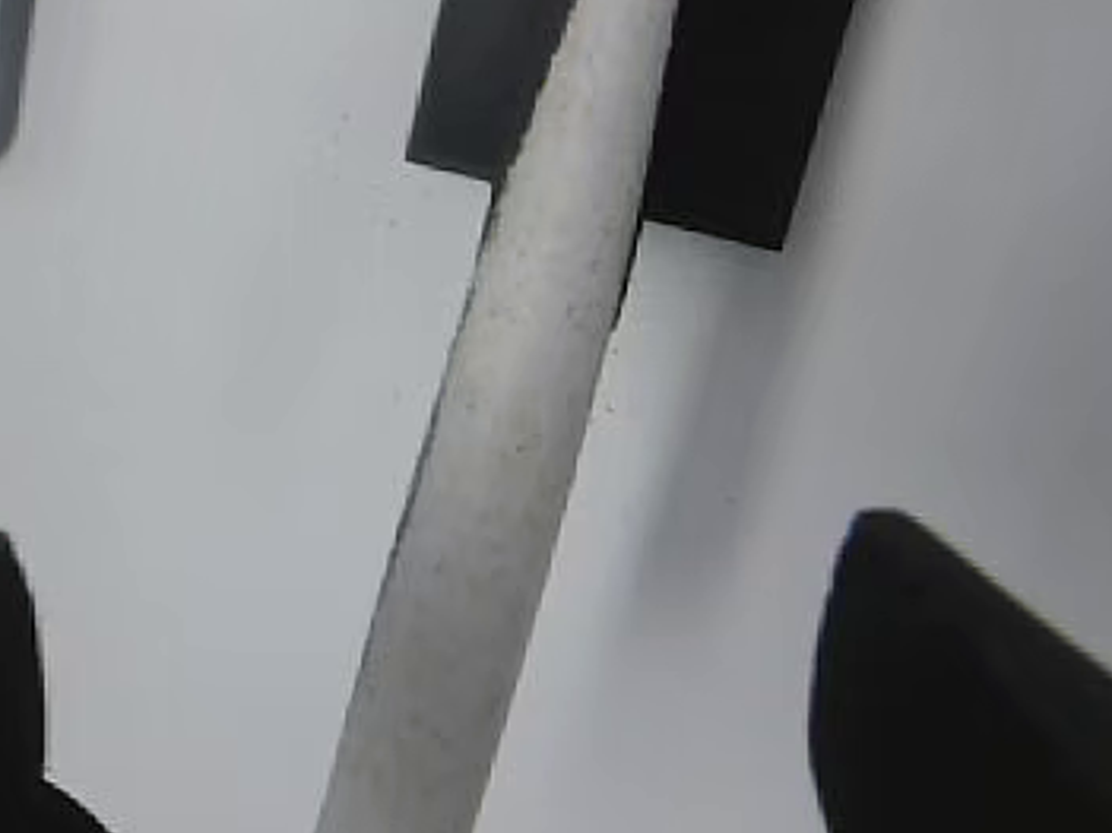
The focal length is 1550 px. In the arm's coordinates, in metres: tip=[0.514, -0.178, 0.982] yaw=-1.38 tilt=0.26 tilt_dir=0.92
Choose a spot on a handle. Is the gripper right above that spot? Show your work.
Handle: pixel (502, 419)
Spot straight below the gripper: (511, 432)
Error right in the image: about -0.001 m
Error up in the image: about 0.001 m
Image right, in the arm's axes = (cos(yaw), sin(yaw)) = (cos(-1.38), sin(-1.38)) = (0.190, -0.982)
Image up, in the arm's axes = (-sin(yaw), cos(yaw)) = (0.982, 0.190)
Move = error right * image right + error up * image up = -0.001 * (0.190, -0.982) + 0.001 * (0.982, 0.190) = (0.001, 0.001) m
Goal = tip + move = (0.514, -0.178) + (0.001, 0.001) = (0.515, -0.177) m
Distance to move = sqrt(0.001^2 + 0.001^2) = 0.001 m
Lined up (within 0.02 m)? 0.001 < 0.02, so yes
